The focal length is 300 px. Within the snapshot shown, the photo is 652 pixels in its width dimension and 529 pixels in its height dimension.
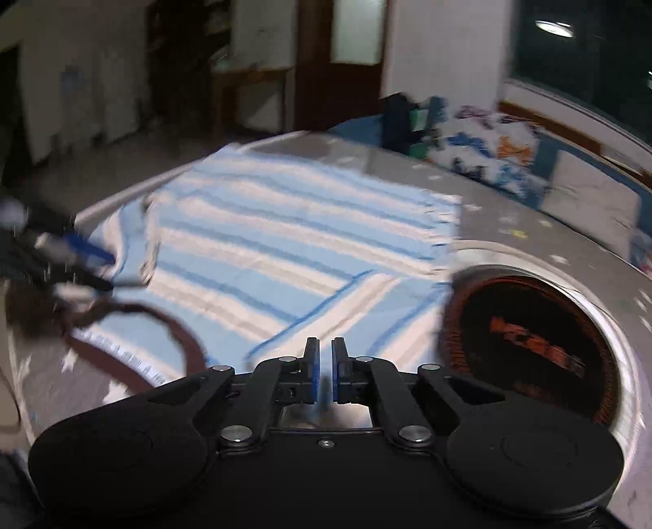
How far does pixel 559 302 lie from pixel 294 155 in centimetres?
51.9

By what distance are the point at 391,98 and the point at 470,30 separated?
92.3 centimetres

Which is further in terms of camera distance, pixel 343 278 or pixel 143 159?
pixel 143 159

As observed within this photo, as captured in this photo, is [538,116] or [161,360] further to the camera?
[538,116]

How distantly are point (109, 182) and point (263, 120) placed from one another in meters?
1.578

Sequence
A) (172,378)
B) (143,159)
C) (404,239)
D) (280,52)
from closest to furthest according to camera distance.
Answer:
(172,378)
(404,239)
(280,52)
(143,159)

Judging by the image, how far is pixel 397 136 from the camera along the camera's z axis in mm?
1297

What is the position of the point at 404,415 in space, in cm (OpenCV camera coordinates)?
(1.8, 3.3, 6.3)

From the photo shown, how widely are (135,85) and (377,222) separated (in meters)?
4.713

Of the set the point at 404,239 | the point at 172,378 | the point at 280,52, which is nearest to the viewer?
the point at 172,378

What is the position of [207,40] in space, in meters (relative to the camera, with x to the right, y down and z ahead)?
(-1.402, -2.708, 2.570)

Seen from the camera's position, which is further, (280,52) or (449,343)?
(280,52)

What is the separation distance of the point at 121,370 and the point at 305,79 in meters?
2.737

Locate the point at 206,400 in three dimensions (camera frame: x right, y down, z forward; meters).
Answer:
(-0.030, 0.032, 0.067)

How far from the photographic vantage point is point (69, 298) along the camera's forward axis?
7.23 inches

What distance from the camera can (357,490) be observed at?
0.138 ft

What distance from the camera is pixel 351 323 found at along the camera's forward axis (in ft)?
0.772

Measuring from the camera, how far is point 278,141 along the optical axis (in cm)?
64.1

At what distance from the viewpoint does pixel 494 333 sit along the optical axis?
251mm

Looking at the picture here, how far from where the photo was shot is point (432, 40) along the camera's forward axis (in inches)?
58.16

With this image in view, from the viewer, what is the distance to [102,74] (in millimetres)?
2552

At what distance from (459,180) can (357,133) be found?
0.927m

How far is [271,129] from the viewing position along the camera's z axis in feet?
8.786
